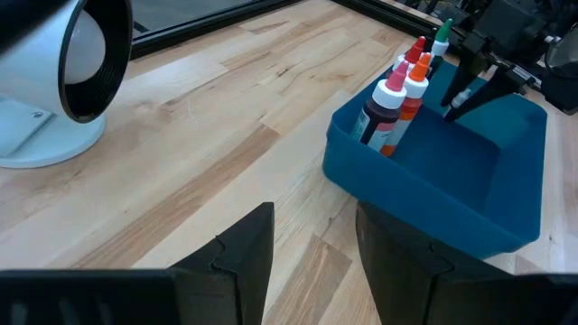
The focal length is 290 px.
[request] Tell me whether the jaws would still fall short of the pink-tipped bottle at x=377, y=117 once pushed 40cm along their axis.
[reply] nope
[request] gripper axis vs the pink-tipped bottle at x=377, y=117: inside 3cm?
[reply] nope
